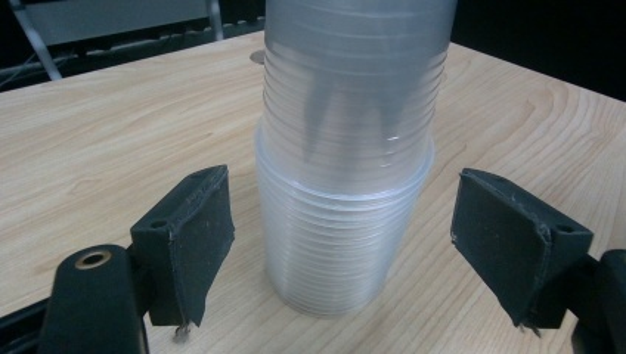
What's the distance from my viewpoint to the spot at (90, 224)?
Around 204 mm.
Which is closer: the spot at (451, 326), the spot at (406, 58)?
The spot at (406, 58).
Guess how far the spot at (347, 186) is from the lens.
Around 107 mm.
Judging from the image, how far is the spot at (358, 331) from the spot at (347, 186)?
Around 94 mm.
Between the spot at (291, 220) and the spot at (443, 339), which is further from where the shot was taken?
The spot at (443, 339).
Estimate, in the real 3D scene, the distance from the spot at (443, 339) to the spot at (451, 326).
Around 9 mm.
